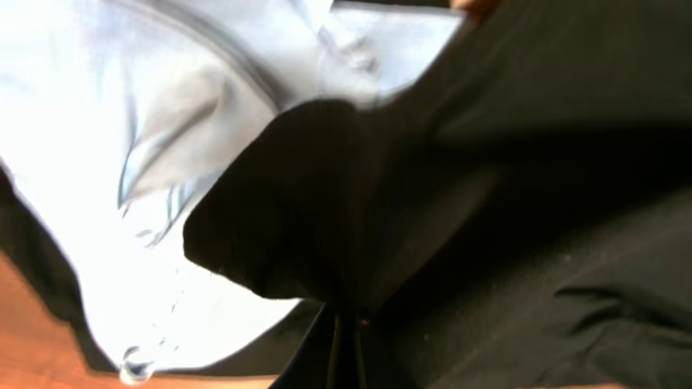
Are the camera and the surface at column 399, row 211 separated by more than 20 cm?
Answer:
yes
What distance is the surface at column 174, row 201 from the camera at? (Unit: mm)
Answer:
Looks like 225 mm.
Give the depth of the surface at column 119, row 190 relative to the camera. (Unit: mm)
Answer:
It's 226 mm away.
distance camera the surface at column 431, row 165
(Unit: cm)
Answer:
Estimated at 24.0 cm.
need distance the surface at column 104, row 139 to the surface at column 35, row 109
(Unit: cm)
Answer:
roughly 3.9 cm
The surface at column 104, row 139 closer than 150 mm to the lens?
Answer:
no
